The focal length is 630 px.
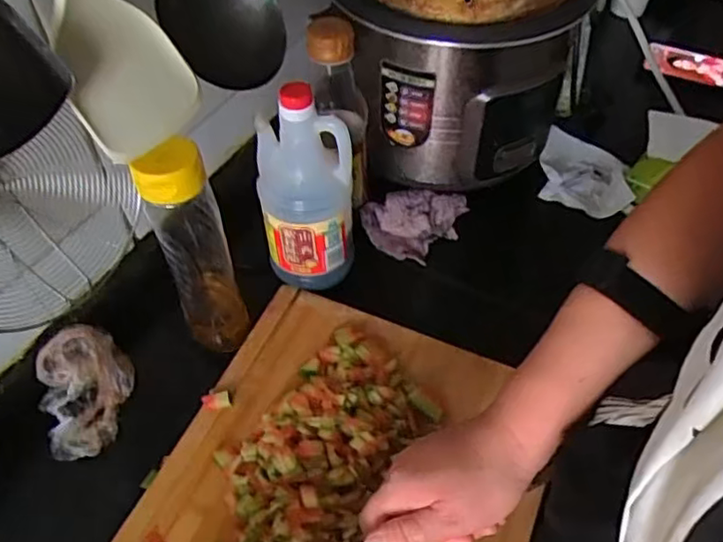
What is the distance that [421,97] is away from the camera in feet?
2.035

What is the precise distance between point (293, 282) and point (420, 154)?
19.2cm

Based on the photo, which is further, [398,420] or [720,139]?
[398,420]

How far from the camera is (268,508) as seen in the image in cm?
48.7

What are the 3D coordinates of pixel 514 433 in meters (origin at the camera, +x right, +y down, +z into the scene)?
(0.091, 0.097, 0.374)

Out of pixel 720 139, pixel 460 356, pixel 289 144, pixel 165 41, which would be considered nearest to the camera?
pixel 720 139

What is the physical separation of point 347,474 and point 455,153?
1.139 ft

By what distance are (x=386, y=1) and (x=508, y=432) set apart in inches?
15.71

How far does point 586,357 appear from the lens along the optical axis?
1.209 ft

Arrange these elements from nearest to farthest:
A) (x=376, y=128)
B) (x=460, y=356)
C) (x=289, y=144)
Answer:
(x=289, y=144) < (x=460, y=356) < (x=376, y=128)

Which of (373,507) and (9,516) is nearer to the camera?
(373,507)

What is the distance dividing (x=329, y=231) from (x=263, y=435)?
19.1 cm

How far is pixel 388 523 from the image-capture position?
382mm

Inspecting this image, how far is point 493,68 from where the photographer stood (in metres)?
0.590

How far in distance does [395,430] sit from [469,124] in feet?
1.027

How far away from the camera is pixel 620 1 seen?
943mm

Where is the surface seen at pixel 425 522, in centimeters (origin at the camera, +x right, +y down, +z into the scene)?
(3.8, 14.9, 37.3)

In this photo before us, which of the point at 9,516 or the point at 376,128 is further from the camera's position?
the point at 376,128

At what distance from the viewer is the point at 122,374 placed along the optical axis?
580 mm

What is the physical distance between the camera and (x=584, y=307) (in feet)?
1.246

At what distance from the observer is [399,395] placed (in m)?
0.554

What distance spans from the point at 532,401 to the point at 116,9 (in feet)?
1.185

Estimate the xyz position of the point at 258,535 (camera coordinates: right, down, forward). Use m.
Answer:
(-0.078, 0.200, 0.480)
